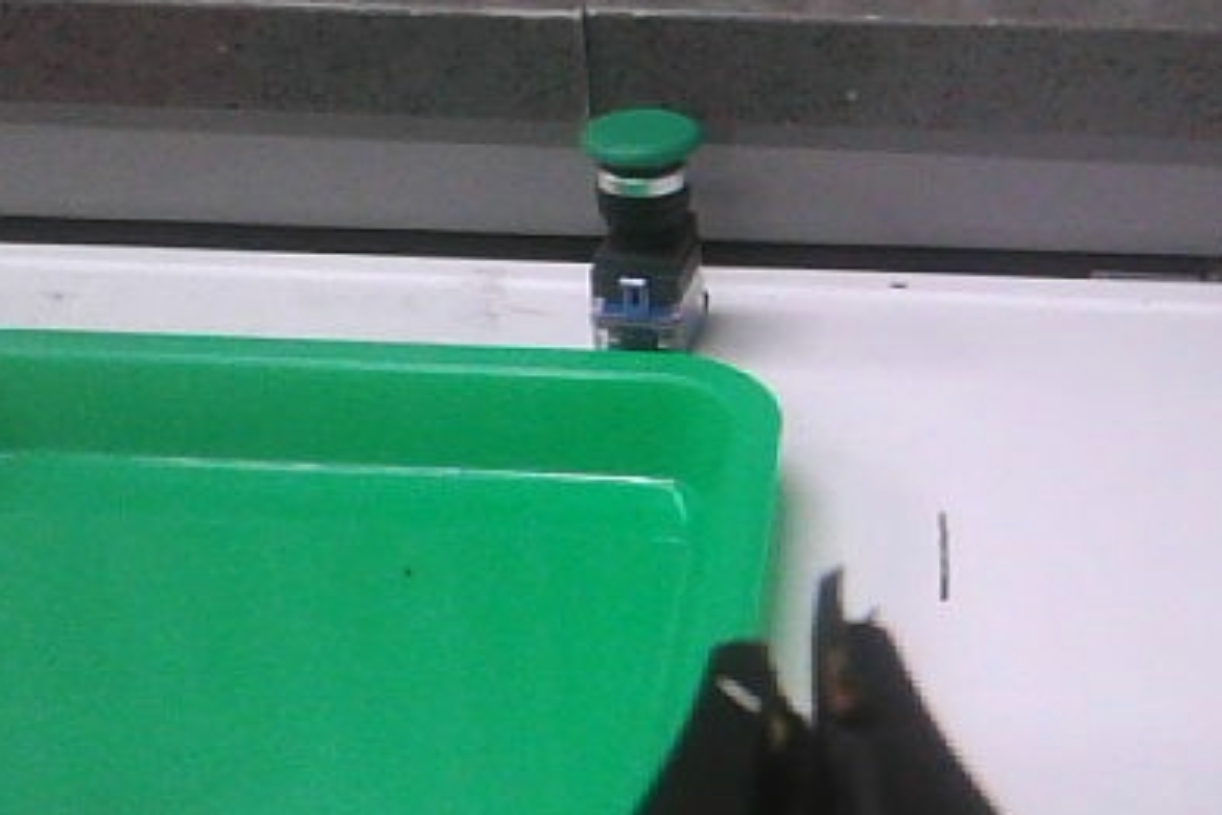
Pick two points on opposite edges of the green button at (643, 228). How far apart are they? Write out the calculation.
True span ≈ 3.0 cm
Opposite edges: (603, 230), (697, 227)
Span in the image = sqrt((697 - 603)^2 + (230 - 227)^2) = 94 px
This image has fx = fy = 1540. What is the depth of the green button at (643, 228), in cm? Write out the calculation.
Distance from the camera = focal length * true span / span in the image = 1540 * 3.0 / 94 = 49.1 cm
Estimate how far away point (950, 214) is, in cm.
55.9
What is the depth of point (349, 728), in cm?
35.0
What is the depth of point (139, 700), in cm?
35.8
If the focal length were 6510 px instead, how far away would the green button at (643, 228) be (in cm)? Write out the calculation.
Distance from the camera = focal length * true span / span in the image = 6510 * 3.0 / 94 = 207.8 cm
